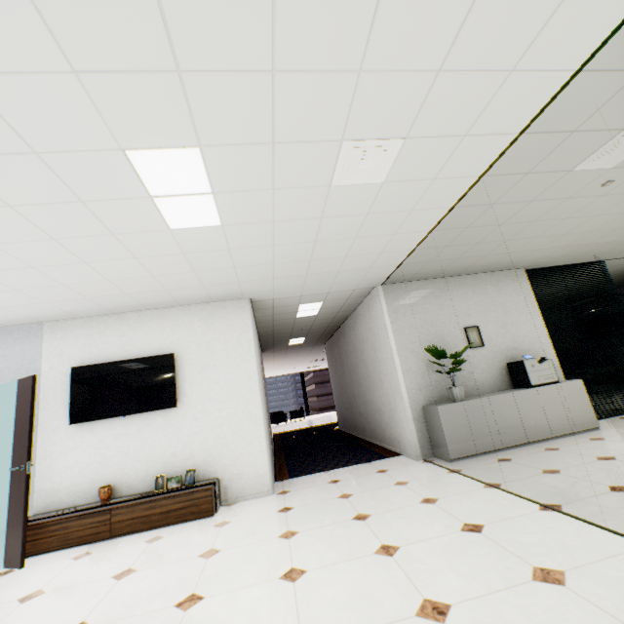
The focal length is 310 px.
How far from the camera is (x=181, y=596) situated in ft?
7.61

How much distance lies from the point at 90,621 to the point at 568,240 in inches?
287

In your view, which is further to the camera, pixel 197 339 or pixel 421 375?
pixel 421 375

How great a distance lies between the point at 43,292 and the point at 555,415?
7.45 metres

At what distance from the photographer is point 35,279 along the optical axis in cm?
348

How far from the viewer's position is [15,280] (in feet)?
11.3

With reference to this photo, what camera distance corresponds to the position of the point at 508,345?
5727mm

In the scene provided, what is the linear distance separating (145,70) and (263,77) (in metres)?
0.61

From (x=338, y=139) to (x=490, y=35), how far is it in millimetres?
1004

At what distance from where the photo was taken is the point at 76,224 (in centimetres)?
270

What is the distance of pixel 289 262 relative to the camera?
4.16 meters

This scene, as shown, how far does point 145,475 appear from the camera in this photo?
14.3 feet

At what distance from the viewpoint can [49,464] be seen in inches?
168

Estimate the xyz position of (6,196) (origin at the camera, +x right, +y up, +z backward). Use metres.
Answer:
(-2.22, 0.84, -2.27)

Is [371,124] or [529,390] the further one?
[529,390]

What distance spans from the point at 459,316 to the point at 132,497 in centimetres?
586

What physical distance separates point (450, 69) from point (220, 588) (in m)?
3.87

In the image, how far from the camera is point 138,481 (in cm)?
434

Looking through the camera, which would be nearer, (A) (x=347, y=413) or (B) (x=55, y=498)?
(B) (x=55, y=498)

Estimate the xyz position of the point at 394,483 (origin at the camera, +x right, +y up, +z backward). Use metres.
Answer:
(1.07, -2.23, -4.07)

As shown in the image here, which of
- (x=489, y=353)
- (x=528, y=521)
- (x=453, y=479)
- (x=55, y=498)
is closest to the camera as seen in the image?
(x=528, y=521)

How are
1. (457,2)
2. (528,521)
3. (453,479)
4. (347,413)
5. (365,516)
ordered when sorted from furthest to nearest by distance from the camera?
1. (347,413)
2. (453,479)
3. (365,516)
4. (528,521)
5. (457,2)

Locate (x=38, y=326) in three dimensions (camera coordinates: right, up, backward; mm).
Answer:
(-4157, -215, -4742)
